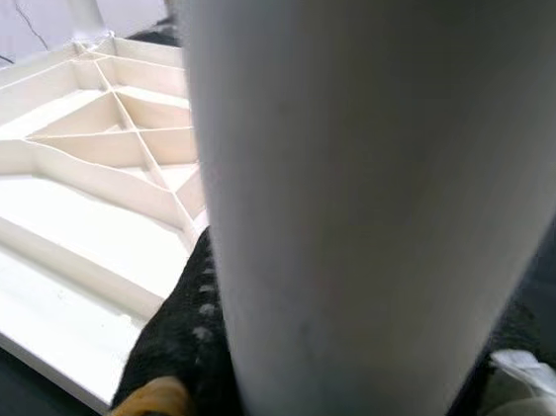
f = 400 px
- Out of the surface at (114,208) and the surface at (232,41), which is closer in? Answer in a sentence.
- Of the surface at (232,41) and the surface at (114,208), the one nearer the lens is the surface at (232,41).
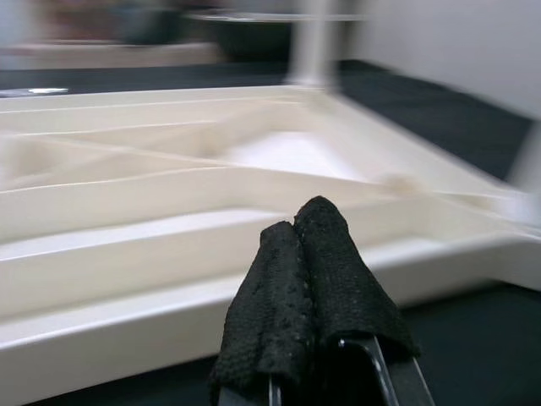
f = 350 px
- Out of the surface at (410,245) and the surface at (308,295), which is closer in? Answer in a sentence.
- Of the surface at (308,295) and the surface at (410,245), the one nearer the lens is the surface at (308,295).
